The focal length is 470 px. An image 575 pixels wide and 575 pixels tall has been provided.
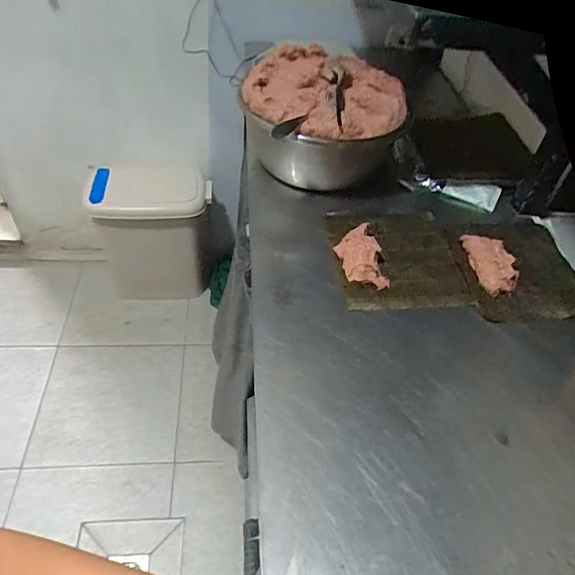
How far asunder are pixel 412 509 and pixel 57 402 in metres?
1.203

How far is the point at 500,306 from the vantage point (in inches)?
25.66

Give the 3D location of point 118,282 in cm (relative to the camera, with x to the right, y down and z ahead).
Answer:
(-59.2, -1.8, 166.7)

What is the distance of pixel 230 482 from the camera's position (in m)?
1.228

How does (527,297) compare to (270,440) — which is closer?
(270,440)

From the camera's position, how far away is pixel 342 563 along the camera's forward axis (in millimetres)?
429

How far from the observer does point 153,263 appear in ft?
5.564

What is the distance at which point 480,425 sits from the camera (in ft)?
1.723

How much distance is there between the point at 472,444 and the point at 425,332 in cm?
15.2

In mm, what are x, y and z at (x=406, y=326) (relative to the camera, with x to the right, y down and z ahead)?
(154, 50, 617)

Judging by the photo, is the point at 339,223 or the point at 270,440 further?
the point at 339,223

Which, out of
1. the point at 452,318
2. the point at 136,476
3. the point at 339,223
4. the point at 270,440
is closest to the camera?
the point at 270,440

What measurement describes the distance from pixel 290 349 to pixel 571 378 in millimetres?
341

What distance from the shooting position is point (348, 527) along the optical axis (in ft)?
1.477

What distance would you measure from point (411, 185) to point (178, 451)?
0.930 metres

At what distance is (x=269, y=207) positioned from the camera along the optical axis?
815mm

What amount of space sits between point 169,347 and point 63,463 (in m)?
0.445

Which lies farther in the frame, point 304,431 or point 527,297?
point 527,297

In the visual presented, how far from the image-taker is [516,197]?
2.631ft

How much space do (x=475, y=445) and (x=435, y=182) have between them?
469 millimetres

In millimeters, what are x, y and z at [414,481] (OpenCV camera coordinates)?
(129, 196, 481)

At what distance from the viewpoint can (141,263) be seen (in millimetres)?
1689

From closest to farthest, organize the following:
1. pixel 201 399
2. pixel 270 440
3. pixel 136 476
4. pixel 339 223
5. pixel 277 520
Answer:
pixel 277 520
pixel 270 440
pixel 339 223
pixel 136 476
pixel 201 399
